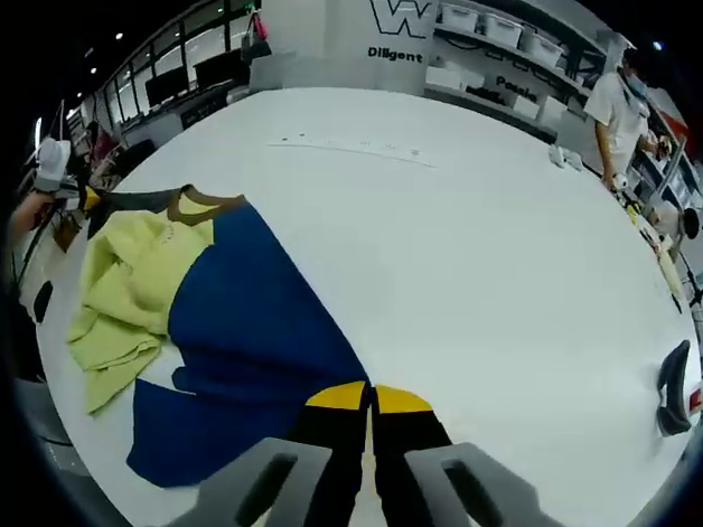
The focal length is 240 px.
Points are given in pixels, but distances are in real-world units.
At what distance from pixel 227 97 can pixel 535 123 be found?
2683 millimetres

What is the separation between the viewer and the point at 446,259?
0.21 m

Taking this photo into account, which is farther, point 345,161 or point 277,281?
point 345,161

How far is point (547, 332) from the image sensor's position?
163 millimetres

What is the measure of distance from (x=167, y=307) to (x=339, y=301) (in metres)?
0.14

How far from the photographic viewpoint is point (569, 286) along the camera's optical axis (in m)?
0.20

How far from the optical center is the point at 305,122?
0.44 m

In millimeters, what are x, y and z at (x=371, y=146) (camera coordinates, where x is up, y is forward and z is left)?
(198, 360, -30)

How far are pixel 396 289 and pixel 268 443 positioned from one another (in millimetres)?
156

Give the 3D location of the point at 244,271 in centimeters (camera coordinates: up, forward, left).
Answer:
(-0.5, 17.2, 8.4)

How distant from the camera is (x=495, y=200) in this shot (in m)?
0.28

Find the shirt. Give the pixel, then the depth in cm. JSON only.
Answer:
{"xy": [244, 327], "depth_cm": 14.2}

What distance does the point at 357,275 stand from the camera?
0.654 ft

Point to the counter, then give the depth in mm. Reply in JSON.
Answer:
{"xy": [464, 243], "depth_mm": 228}

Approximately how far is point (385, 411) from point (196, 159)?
0.51 metres

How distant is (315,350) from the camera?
0.454 feet

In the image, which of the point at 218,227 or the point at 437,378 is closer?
the point at 437,378

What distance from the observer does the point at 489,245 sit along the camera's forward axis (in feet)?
0.75

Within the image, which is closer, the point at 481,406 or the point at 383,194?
the point at 481,406
